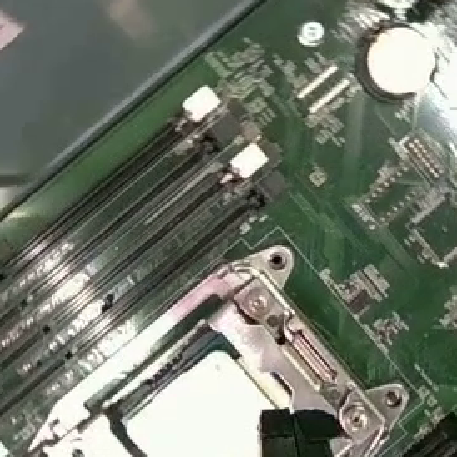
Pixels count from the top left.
Hey, how wide's the coin battery (inches)? Answer in JSON.
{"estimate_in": 0.9}
